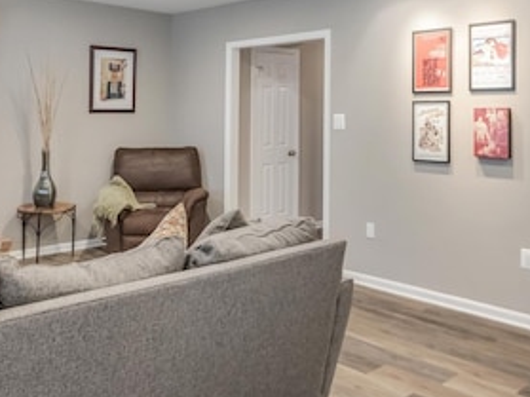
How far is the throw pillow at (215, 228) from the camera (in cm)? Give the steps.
Edge pixels: (191, 242), (247, 222)
Actual span ≈ 25.1 cm
Apparent span = √((247 − 191)² + (242 − 222)²) = 59 px
Focal length ≈ 580 px
Depth = focal length × actual span ÷ apparent span = 580 × 25.1 ÷ 59 = 246.7 cm
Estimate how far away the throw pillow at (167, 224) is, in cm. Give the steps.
Edge pixels: (142, 242), (188, 242)
Actual span ≈ 17.6 cm
Apparent span = 188 − 142 = 46 px
Depth = focal length × actual span ÷ apparent span = 580 × 17.6 ÷ 46 = 221.9 cm
